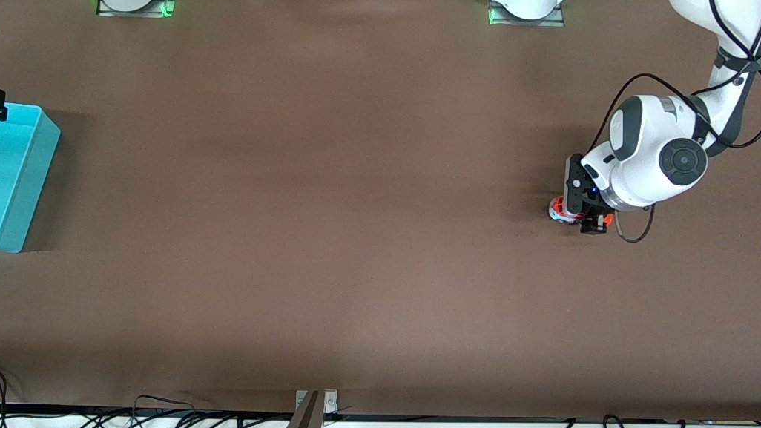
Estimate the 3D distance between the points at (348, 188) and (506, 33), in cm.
58.0
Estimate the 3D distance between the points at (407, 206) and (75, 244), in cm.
73.8
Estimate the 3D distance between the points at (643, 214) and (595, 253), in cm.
14.9
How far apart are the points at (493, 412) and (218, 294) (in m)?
0.60
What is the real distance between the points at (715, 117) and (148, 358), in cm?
109.1
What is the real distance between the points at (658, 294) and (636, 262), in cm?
7.6
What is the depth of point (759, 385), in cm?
97.7
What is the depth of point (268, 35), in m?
1.23
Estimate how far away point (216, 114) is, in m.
1.16
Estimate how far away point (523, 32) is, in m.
1.23
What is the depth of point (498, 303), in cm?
102.1
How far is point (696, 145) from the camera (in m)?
0.71
